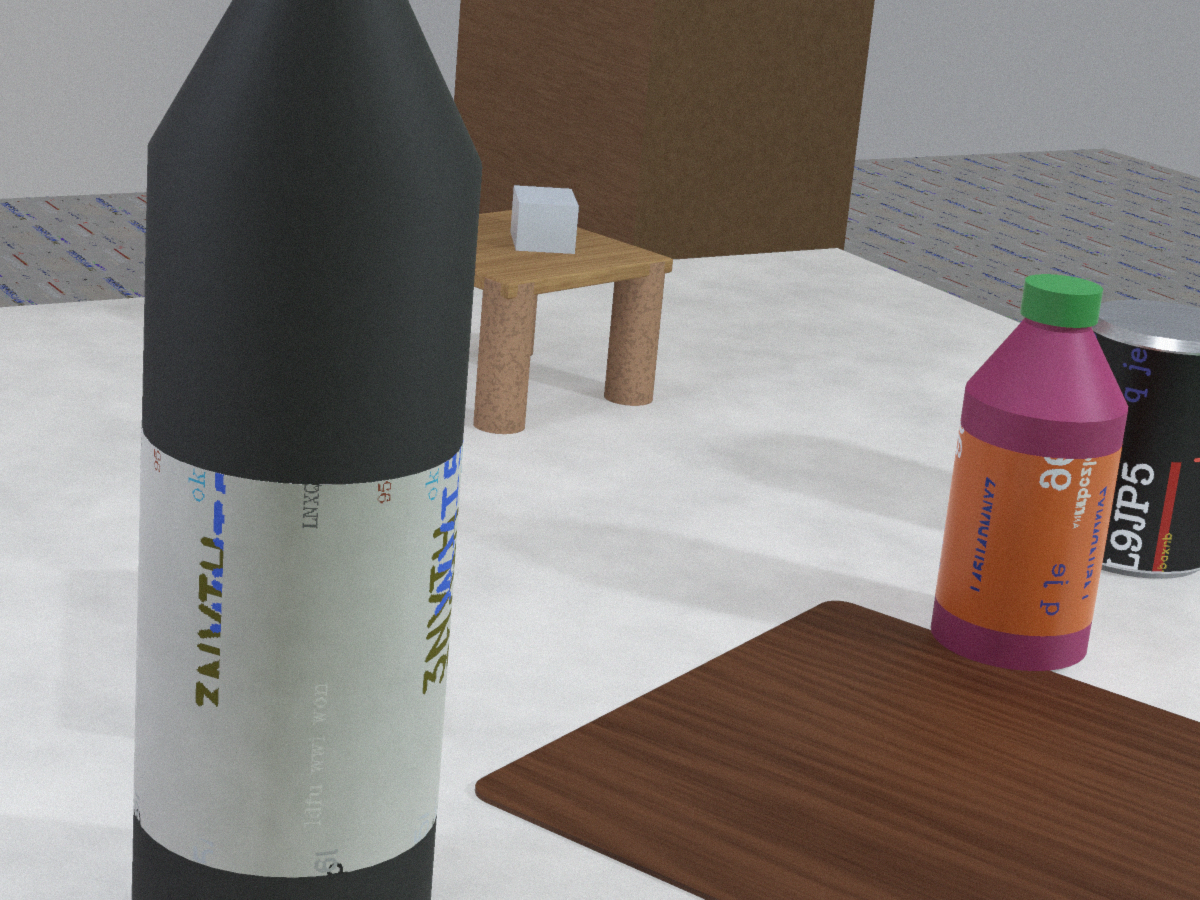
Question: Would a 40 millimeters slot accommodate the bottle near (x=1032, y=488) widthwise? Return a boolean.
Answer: False

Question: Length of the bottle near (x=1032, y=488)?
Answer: 156 millimeters.

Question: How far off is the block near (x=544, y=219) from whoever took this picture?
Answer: The depth is 1153 millimeters.

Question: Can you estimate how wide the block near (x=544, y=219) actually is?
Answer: About 33 millimeters.

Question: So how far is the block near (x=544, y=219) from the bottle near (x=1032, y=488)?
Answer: Approximately 365 millimeters.

